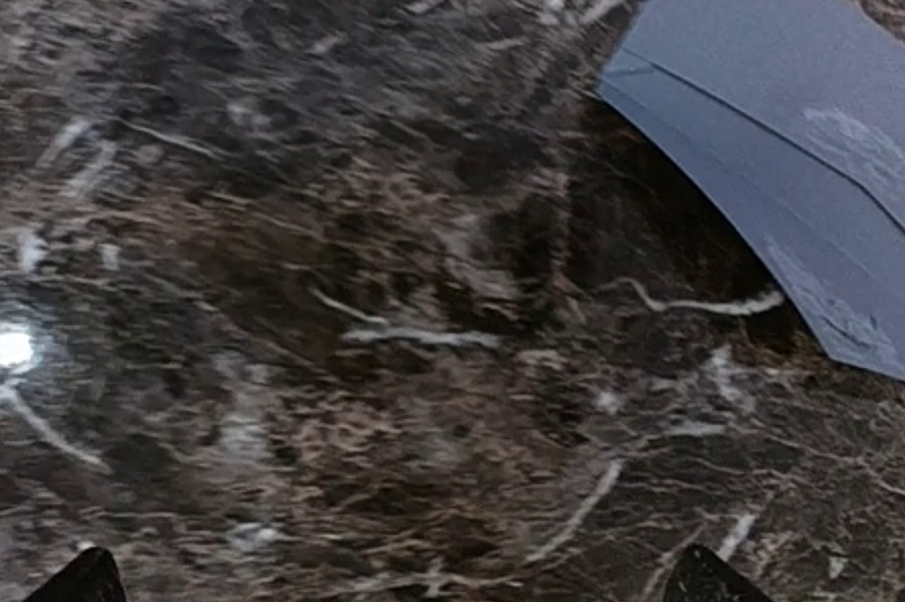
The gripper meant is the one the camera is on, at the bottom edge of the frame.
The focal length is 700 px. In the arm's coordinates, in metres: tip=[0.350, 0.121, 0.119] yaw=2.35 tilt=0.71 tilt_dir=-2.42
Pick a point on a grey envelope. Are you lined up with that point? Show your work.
Grey envelope: pixel (887, 206)
Going straight down, the gripper lands at: (377, 507)
Error right in the picture ≈ 0.200 m
Error up in the picture ≈ 0.096 m
Picture right, in the arm's axes = (cos(yaw), sin(yaw)) = (cos(2.35), sin(2.35)) = (-0.703, 0.711)
Picture up, in the arm's axes = (-sin(yaw), cos(yaw)) = (-0.711, -0.703)
Move = error right * picture right + error up * picture up = 0.200 * (-0.703, 0.711) + 0.096 * (-0.711, -0.703) = (-0.209, 0.075) m
New position = tip + move = (0.350, 0.121) + (-0.209, 0.075) = (0.141, 0.196) m
Length of the move = sqrt((-0.209)^2 + 0.075^2) = 0.222 m
Lined up (within 0.02 m)? 0.222 >= 0.02, so no
